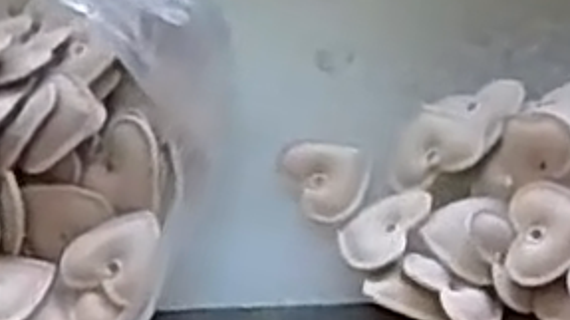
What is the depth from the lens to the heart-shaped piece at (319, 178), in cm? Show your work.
Edges: (280, 169), (370, 169)
Actual size across the view ≈ 3.0 cm
Size in pixels = 370 − 280 = 90 px
Focal length ≈ 1320 px
Distance from the camera = focal length × actual size ÷ size in pixels = 1320 × 3.0 ÷ 90 = 44.0 cm
